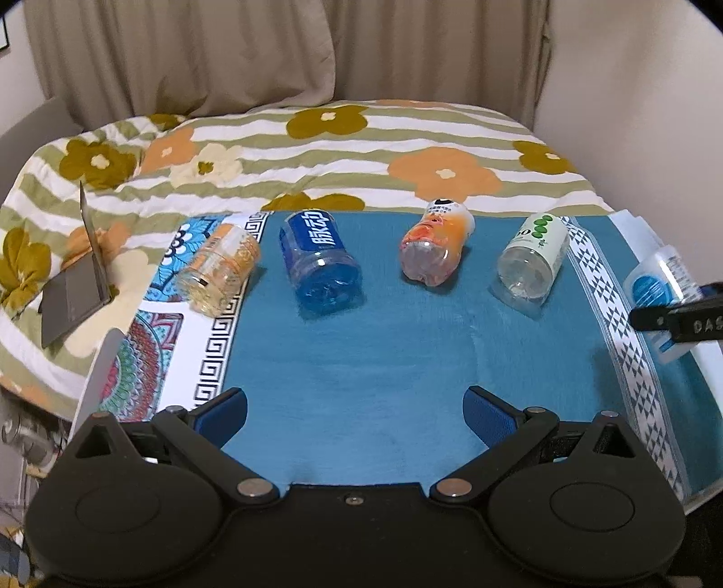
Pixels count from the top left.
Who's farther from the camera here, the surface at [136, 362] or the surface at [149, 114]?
the surface at [149, 114]

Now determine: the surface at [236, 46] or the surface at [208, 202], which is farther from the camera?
the surface at [236, 46]

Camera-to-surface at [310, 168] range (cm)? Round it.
about 82 centimeters

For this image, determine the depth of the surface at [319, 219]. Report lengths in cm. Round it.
about 32 centimeters

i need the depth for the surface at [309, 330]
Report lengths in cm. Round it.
about 31 centimeters

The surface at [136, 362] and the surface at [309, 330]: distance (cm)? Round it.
about 18 centimeters

